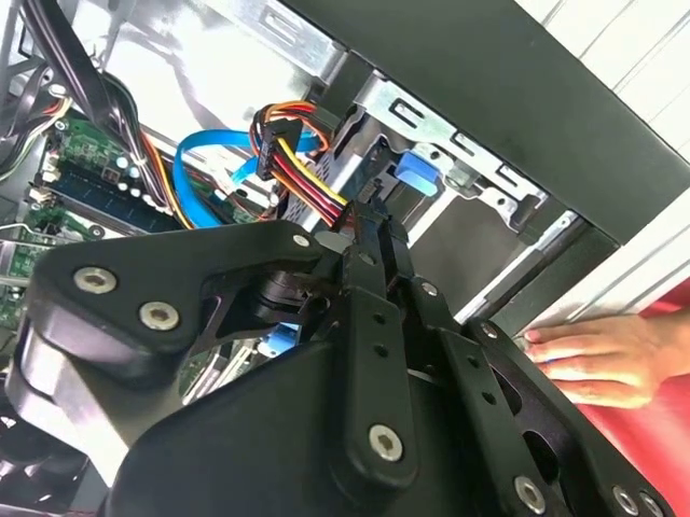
1. What's the distance between the red-yellow-orange power plug at [307, 178] and point [623, 306]? Give it in cm. Answer in JSON.
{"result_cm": 42.4}
2. Point [623, 306] nearer to the lens than the red-yellow-orange power plug at [307, 178]? Answer in JSON.
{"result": false}
3. Which is closest to the camera between point [496, 19] and point [143, 418]? Answer in JSON.
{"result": "point [143, 418]"}
4. Which is the more distant of point [85, 77] and point [564, 148]? Answer in JSON.
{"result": "point [85, 77]"}
5. How far off is point [91, 226] from whoever took this picture? Give it in cm. Answer in JSON.
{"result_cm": 33.4}
6. Give the depth of point [219, 138] relative to the camera. Give it in cm. Answer in JSON.
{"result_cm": 19.2}
